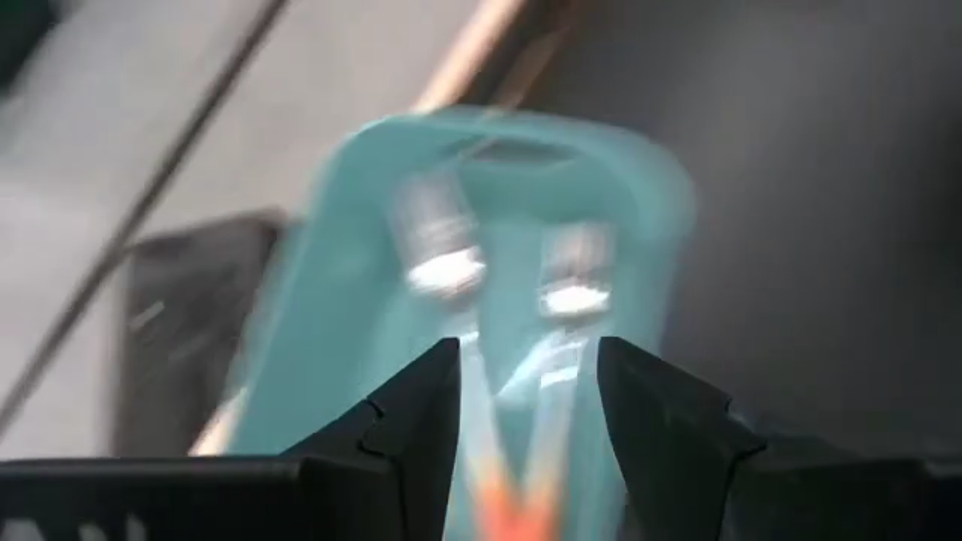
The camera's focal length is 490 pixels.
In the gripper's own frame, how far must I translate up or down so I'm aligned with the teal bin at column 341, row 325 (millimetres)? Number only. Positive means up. -48
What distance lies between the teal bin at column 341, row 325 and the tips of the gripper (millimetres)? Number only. 149
